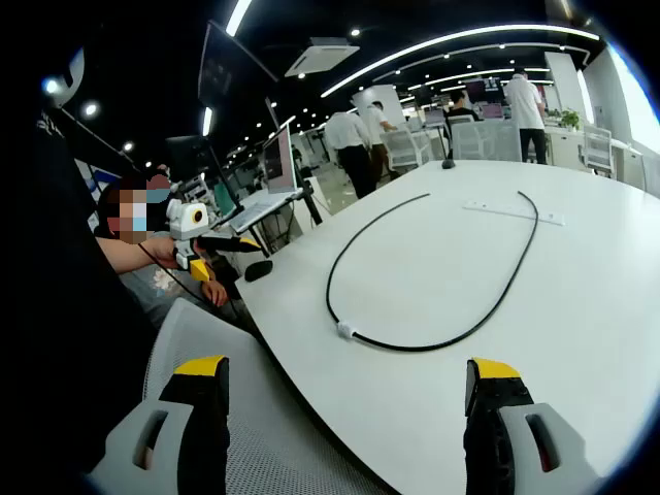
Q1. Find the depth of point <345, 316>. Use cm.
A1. 34.1 cm

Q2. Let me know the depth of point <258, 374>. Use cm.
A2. 29.0 cm

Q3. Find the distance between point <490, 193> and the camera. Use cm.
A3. 48.8 cm

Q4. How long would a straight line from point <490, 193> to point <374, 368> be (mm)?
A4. 550 mm

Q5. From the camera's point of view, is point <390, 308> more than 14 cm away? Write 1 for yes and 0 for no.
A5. 1

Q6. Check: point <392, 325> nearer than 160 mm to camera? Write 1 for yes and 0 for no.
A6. 0

